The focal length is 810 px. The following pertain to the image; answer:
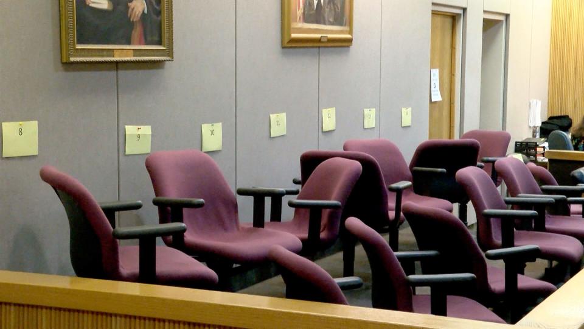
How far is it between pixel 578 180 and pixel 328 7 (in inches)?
91.2

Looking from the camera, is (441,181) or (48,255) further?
(441,181)

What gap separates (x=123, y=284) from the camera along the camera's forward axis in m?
2.59

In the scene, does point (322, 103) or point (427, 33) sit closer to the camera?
point (322, 103)

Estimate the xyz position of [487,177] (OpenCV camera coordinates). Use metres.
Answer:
(1.16, 0.08, 4.80)

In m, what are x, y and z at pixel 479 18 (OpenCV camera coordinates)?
(1.95, -1.52, 8.47)

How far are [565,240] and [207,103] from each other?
7.40ft

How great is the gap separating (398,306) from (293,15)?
292cm

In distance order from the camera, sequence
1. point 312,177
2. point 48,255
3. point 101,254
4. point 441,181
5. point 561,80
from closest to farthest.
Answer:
point 101,254 → point 48,255 → point 312,177 → point 441,181 → point 561,80

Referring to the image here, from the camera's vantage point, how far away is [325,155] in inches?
190

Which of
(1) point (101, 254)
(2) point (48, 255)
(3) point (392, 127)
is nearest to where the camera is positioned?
(1) point (101, 254)

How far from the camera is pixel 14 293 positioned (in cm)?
257

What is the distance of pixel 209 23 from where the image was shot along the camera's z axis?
4793 mm

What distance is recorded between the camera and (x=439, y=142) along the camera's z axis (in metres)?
5.79

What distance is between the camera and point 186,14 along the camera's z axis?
460cm

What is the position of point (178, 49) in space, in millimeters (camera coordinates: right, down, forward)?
(-638, -645, 4566)

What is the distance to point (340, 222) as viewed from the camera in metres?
4.84

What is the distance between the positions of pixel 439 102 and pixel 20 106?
5.24m

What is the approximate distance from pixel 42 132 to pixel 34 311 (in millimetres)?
1404

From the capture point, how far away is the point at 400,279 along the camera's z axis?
3014mm

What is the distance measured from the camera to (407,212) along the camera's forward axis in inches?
137

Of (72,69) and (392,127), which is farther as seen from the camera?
(392,127)

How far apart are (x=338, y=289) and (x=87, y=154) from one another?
2.00 m
